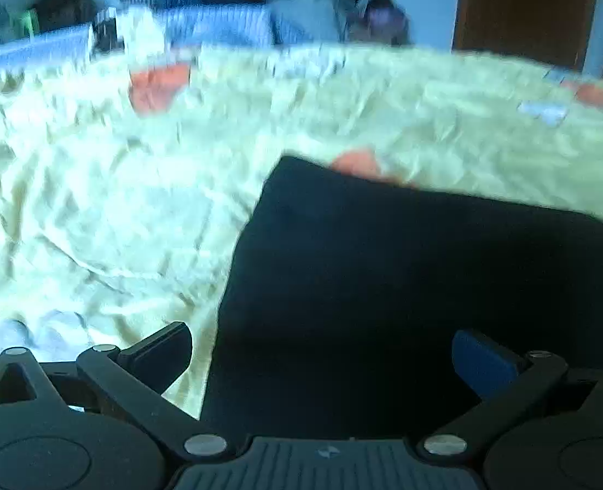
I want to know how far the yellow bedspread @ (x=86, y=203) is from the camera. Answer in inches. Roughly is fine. 10 inches
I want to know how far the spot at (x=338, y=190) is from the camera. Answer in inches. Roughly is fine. 8 inches
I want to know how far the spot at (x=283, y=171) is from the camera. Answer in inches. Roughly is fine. 9 inches
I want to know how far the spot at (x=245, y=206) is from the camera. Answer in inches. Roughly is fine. 10 inches
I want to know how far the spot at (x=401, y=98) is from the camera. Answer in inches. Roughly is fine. 15 inches
